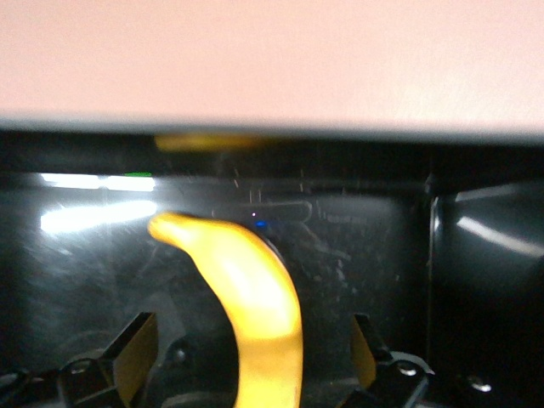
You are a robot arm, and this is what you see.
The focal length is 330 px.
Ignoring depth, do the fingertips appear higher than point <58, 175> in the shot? No.
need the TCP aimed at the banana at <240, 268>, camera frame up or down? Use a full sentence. To aim directly at the banana at <240, 268>, the end effector must shift, in its own camera frame, up.
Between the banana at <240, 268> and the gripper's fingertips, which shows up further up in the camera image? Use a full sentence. The banana at <240, 268> is further up in the camera image.
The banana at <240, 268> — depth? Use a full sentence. The camera sees the banana at <240, 268> at a depth of 6.6 inches.
